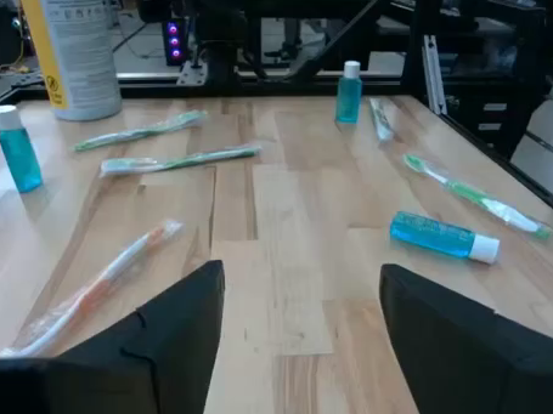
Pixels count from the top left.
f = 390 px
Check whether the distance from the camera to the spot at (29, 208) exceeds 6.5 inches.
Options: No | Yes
Yes
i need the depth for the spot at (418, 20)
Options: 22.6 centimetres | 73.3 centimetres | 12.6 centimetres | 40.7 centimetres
73.3 centimetres
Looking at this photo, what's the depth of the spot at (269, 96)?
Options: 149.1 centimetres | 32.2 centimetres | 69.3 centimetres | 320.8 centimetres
69.3 centimetres
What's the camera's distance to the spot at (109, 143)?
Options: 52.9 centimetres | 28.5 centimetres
52.9 centimetres
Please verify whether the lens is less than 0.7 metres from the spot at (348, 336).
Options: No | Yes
Yes
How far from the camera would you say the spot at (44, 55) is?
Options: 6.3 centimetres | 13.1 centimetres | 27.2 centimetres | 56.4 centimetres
56.4 centimetres
